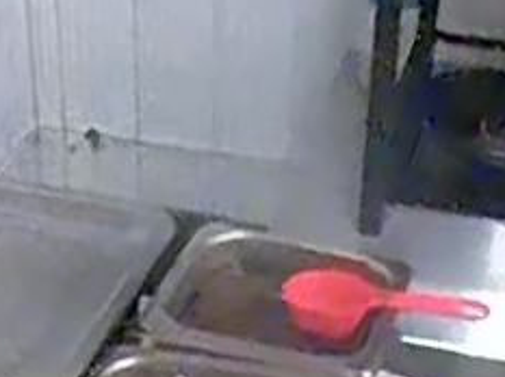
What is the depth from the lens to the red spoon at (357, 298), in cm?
94.9
